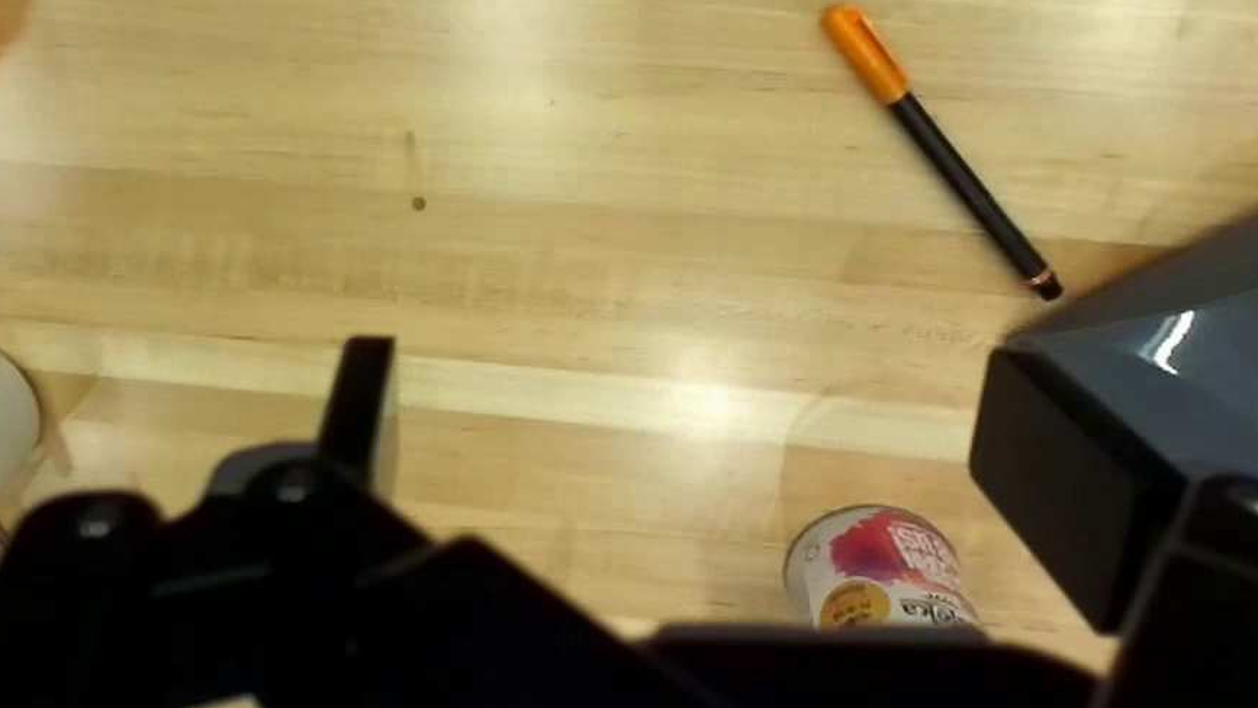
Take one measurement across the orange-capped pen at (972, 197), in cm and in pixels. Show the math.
Real size ≈ 14.6 cm
Endpoints: (832, 8), (1050, 301)
Apparent size = sqrt((1050 - 832)^2 + (301 - 8)^2) = 365 px
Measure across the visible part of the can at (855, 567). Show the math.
Real size ≈ 7.4 cm
Endpoints: (782, 569), (958, 565)
Apparent size = sqrt((958 - 782)^2 + (569 - 565)^2) = 176 px
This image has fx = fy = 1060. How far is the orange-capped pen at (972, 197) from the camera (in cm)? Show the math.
Distance = focal length * real size / apparent size = 1060 * 14.6 / 365 = 42.4 cm
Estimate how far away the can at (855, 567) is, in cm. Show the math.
Distance = focal length * real size / apparent size = 1060 * 7.4 / 176 = 44.6 cm
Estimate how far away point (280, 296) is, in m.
0.476
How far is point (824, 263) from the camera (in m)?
0.434
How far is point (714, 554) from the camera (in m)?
0.496
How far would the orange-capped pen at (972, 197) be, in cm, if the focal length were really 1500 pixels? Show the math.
Distance = focal length * real size / apparent size = 1500 * 14.6 / 365 = 60.0 cm
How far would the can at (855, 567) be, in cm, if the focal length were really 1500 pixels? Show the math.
Distance = focal length * real size / apparent size = 1500 * 7.4 / 176 = 63.1 cm
